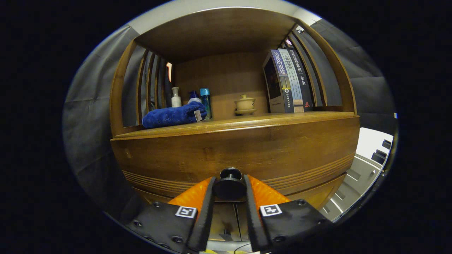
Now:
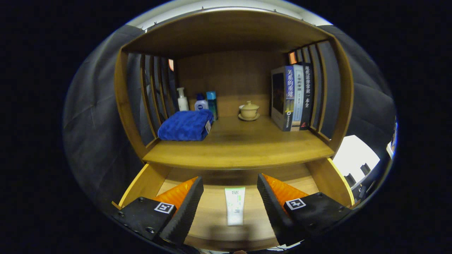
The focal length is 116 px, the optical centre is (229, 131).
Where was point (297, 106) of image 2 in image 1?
[294, 82]
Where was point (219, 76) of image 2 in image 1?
[213, 76]
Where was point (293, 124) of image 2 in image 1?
[295, 103]
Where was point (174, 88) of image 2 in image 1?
[169, 87]
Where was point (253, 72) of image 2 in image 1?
[246, 70]
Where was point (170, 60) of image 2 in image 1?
[169, 64]
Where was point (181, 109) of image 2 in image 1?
[173, 106]
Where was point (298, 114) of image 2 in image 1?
[297, 92]
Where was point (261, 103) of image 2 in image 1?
[258, 99]
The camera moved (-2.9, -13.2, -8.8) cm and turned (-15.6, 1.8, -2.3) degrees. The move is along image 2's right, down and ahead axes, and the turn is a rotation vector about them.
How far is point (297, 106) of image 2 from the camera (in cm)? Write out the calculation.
In image 1: (294, 82)
Lens distortion: too large to triangulate
Estimated depth ≈ 32.3 cm
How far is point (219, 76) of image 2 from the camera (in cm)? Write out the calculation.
In image 1: (213, 76)
Lens distortion: too large to triangulate
Estimated depth ≈ 47.8 cm
